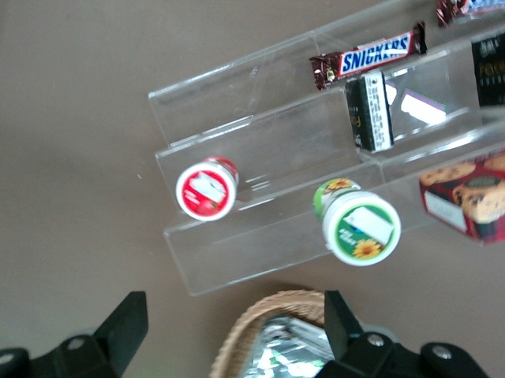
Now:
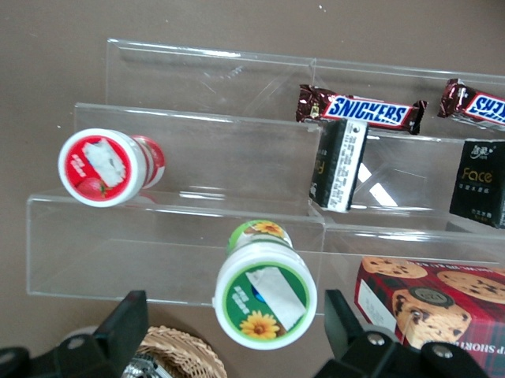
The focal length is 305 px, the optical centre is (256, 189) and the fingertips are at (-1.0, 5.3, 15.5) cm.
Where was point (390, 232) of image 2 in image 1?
[435, 147]
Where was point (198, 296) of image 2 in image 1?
[307, 253]
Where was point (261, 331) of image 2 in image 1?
[368, 252]
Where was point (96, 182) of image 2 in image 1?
[208, 203]
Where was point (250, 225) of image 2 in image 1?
[324, 187]
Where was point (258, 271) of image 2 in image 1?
[350, 214]
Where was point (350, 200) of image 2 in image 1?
[391, 136]
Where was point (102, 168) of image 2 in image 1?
[208, 192]
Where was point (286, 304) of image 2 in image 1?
[378, 227]
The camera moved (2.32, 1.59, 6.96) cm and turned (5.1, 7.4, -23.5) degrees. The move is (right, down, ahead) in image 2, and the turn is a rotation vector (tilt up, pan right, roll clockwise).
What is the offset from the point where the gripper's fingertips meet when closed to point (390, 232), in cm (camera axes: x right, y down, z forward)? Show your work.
Match in image 1: (435, 147)
Lens distortion: small
Without the rotation = (435, 147) rotated by (-5.1, -7.4, 23.5) degrees = (383, 238)
Shift in x = 383 - 390 = -7 px, too small to triangulate
Depth by eye ≈ 24.5 cm
Right of the camera = (x - centre x) × depth / focal length = (390 - 256) × 24.5 / 305 = 10.8 cm
Down from the camera = (y - centre y) × depth / focal length = (232 - 189) × 24.5 / 305 = 3.5 cm
From the fingertips = (right, down, depth) - fingertips = (10.8, 3.5, 24.5) - (-1.0, 5.3, 15.5) = (11.8, -1.8, 9.0) cm
Between the fingers? no
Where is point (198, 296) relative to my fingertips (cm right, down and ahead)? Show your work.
Match in image 1: (307, 253)
Lens distortion: small
Without the rotation = (307, 253) rotated by (-5.1, -7.4, 23.5) degrees = (233, 288)
Shift in x = 233 - 198 = 35 px
Pixels from centre = 233 - 256 = -23 px
Depth = (focal length × move right - pixels from centre × move ahead) / shift = (305 × 2.32 - (-23) × 6.96) / 35 = (707.6 - (-160.08)) / 35 = 867.68 / 35 = 24.8 cm
Right of the camera = (x - centre x) × depth / focal length = (198 - 256) × 24.8 / 305 = -4.7 cm
Down from the camera = (y - centre y) × depth / focal length = (296 - 189) × 24.8 / 305 = 8.7 cm
From the fingertips = (right, down, depth) - fingertips = (-4.7, 8.7, 24.8) - (-1.0, 5.3, 15.5) = (-3.7, 3.4, 9.3) cm
Between the fingers? no
